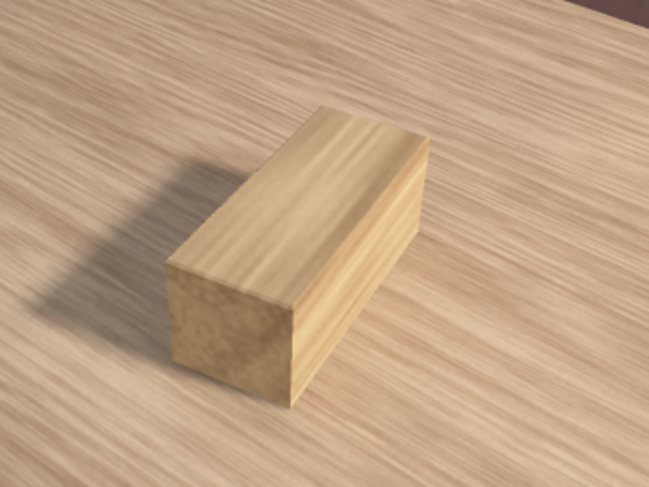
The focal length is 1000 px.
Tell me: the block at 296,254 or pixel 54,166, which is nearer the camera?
The block at 296,254 is the nearer one.
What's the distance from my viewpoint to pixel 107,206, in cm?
I'd estimate 23.9 centimeters.
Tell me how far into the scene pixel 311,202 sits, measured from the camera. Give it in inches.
Roughly 7.8 inches.
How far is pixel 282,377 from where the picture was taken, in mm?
The depth is 186 millimeters.
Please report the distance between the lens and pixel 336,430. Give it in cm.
It's 18.8 centimeters away.
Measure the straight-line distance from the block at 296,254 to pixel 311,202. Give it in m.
roughly 0.017 meters
